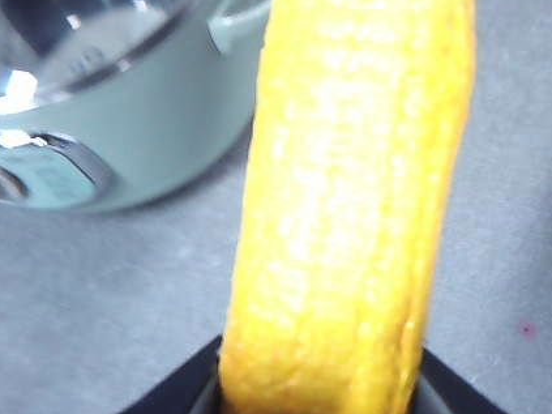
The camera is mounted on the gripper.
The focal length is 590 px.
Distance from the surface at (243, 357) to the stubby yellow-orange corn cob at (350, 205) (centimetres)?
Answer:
3.7 cm
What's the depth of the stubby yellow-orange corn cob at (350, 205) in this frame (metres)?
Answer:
0.107 m
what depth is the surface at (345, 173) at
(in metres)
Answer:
0.107 m
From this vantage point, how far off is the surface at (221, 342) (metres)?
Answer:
0.135 m
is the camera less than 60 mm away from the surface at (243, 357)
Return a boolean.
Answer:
false
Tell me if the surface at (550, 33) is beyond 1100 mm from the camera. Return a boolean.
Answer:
false
